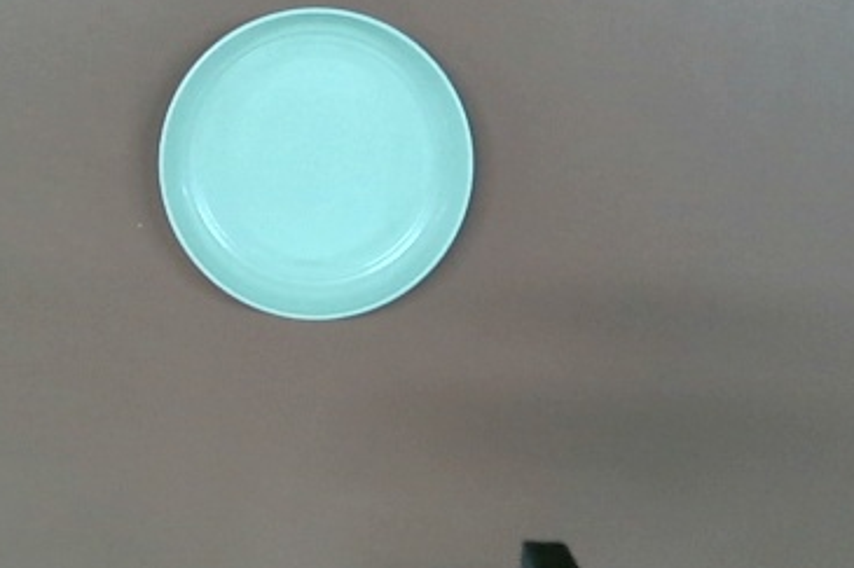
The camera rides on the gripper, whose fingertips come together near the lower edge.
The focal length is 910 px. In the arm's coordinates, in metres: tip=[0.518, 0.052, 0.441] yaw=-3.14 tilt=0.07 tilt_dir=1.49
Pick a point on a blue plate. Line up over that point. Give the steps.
Blue plate: pixel (319, 136)
Where the gripper would land: (302, 197)
Gap right in the image ≈ 0.012 m
Gap up in the image ≈ 0.039 m
Image right, in the arm's axes = (cos(yaw), sin(yaw)) = (cos(-3.14), sin(-3.14)) = (-1.000, -0.002)
Image up, in the arm's axes = (-sin(yaw), cos(yaw)) = (0.002, -1.000)
Move = gap right × image right + gap up × image up = 0.012 × (-1.000, -0.002) + 0.039 × (0.002, -1.000) = (-0.012, -0.039) m
New position = tip + move = (0.518, 0.052) + (-0.012, -0.039) = (0.506, 0.013) m
Distance to move = √((-0.012)² + (-0.039)²) = 0.041 m
Lined up to begin with (within 0.02 m)? 0.041 ≥ 0.02, so no
